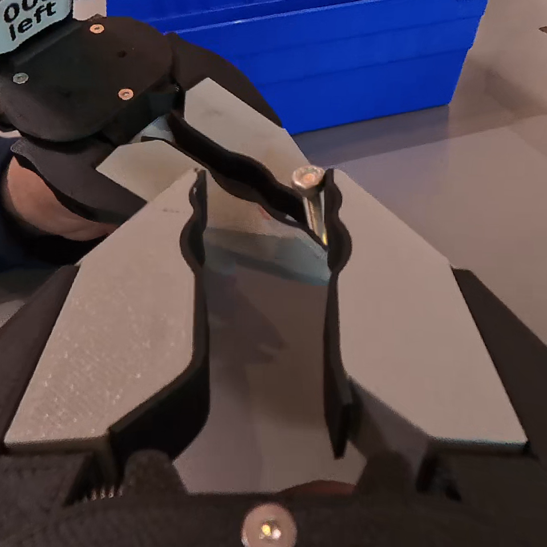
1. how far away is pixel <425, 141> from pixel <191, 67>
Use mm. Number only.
230
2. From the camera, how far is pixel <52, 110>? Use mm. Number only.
167
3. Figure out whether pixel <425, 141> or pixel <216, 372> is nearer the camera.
pixel <216, 372>
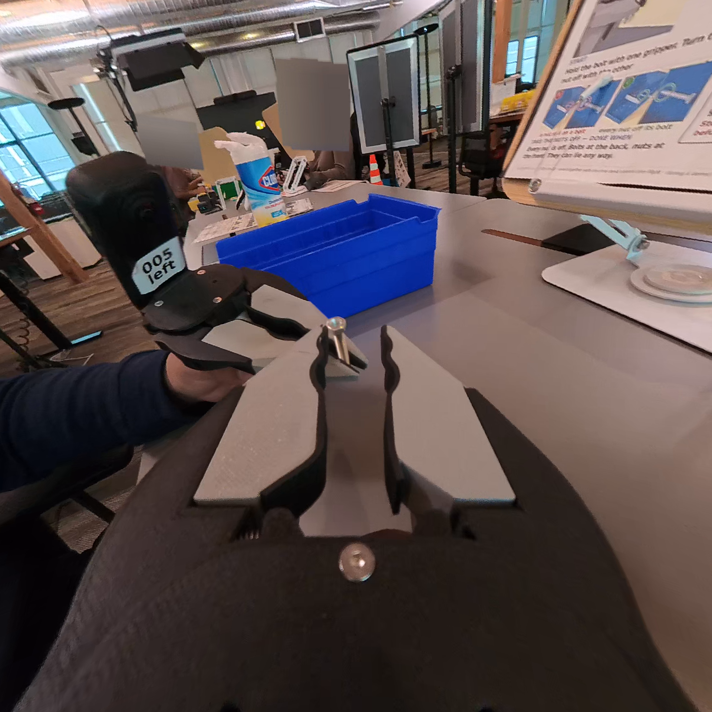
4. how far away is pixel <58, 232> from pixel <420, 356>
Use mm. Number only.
6189
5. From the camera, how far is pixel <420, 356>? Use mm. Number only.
110
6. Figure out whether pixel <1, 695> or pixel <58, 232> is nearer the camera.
pixel <1, 695>
